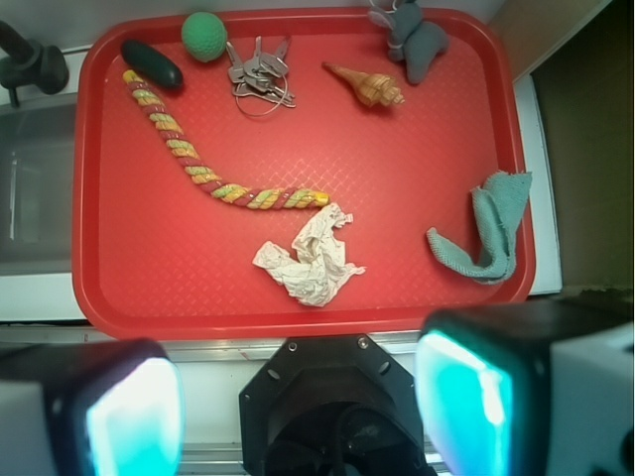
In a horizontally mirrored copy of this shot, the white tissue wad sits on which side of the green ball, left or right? left
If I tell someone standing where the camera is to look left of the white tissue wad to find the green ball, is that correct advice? yes
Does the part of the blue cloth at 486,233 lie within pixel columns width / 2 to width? yes
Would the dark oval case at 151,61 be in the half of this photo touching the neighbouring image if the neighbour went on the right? no
